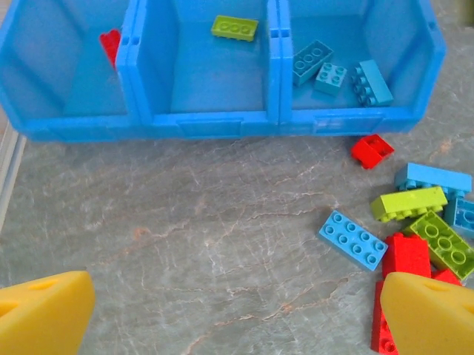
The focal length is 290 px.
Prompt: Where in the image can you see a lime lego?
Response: x=235, y=27

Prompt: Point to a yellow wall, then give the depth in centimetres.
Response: No yellow wall in view.

